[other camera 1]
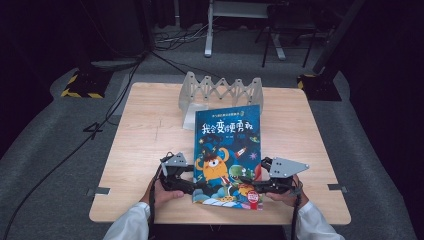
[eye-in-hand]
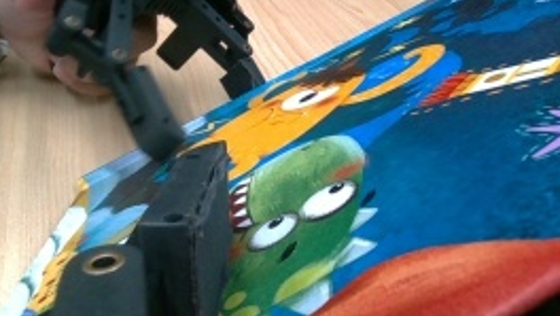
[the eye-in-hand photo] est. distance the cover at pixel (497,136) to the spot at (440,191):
1.9 cm
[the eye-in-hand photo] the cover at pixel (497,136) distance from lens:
9.4 cm
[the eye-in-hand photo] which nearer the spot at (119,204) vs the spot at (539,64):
The spot at (539,64)
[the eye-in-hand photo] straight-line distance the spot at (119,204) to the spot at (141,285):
13.4 cm
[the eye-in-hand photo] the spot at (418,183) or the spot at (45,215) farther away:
The spot at (45,215)
